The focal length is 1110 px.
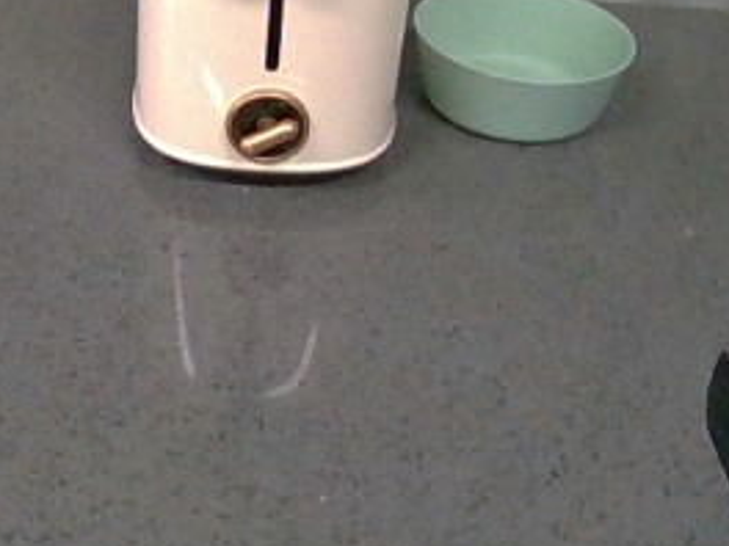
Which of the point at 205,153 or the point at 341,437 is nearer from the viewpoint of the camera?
the point at 341,437

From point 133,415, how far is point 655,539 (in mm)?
190

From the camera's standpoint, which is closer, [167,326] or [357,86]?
[167,326]

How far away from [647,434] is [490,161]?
194mm

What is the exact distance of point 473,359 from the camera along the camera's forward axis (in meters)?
0.48

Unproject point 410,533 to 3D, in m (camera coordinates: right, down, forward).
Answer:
(0.014, 0.089, 0.401)

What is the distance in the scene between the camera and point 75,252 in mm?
498

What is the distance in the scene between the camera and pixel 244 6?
0.48 metres

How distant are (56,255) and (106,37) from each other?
229 mm

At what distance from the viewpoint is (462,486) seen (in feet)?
1.38

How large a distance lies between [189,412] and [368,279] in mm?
117

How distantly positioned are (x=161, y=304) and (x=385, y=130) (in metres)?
0.15

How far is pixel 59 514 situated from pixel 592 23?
0.43 metres

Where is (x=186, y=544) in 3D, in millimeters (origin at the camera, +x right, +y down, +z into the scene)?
(-61, 92, 383)

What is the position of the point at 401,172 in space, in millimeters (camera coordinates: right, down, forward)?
(18, -53, 583)

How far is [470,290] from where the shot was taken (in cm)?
51.3

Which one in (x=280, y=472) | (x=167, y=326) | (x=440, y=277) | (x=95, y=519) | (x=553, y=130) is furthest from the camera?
(x=553, y=130)

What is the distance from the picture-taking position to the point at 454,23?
2.197ft

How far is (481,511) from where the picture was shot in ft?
1.36

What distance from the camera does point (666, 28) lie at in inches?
30.18

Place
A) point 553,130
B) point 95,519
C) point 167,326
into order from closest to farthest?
point 95,519 < point 167,326 < point 553,130

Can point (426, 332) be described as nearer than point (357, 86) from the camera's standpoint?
Yes

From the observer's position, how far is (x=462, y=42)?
676 millimetres
